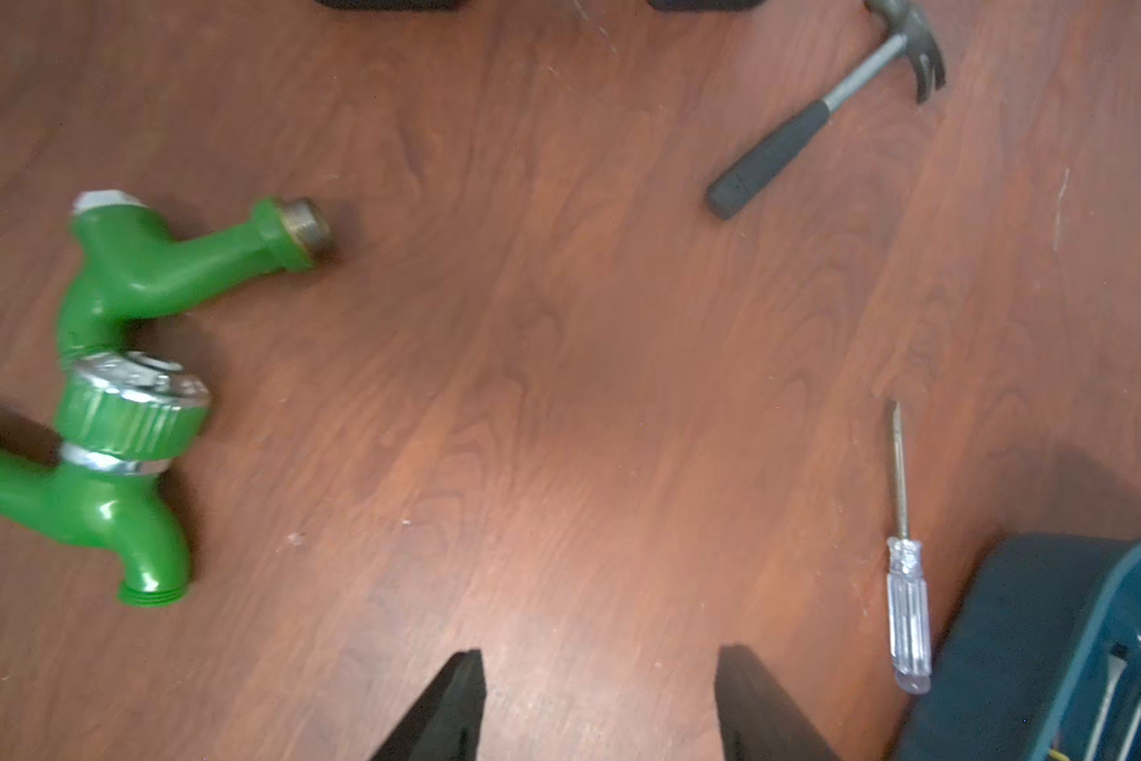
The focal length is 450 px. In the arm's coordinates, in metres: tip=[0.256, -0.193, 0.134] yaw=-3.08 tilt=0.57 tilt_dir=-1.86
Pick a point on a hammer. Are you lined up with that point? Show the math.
Hammer: at (912, 42)
Spot straight below the gripper: (553, 527)
Error right in the image: about 0.208 m
Error up in the image: about 0.255 m
Image right, in the arm's axes = (cos(yaw), sin(yaw)) = (cos(-3.08), sin(-3.08)) = (-0.998, -0.062)
Image up, in the arm's axes = (-sin(yaw), cos(yaw)) = (0.062, -0.998)
Move = error right * image right + error up * image up = 0.208 * (-0.998, -0.062) + 0.255 * (0.062, -0.998) = (-0.192, -0.267) m
New position = tip + move = (0.256, -0.193) + (-0.192, -0.267) = (0.064, -0.460) m
Distance to move = sqrt((-0.192)^2 + (-0.267)^2) = 0.329 m
Lined up (within 0.02 m)? 0.329 >= 0.02, so no
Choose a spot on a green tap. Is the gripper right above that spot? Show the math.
Green tap: at (134, 407)
Spot straight below the gripper: (553, 527)
Error right in the image: about -0.152 m
Error up in the image: about 0.053 m
Image right, in the arm's axes = (cos(yaw), sin(yaw)) = (cos(-3.08), sin(-3.08)) = (-0.998, -0.062)
Image up, in the arm's axes = (-sin(yaw), cos(yaw)) = (0.062, -0.998)
Move = error right * image right + error up * image up = -0.152 * (-0.998, -0.062) + 0.053 * (0.062, -0.998) = (0.155, -0.043) m
New position = tip + move = (0.256, -0.193) + (0.155, -0.043) = (0.411, -0.236) m
Distance to move = sqrt(0.155^2 + (-0.043)^2) = 0.161 m
Lined up (within 0.02 m)? 0.161 >= 0.02, so no
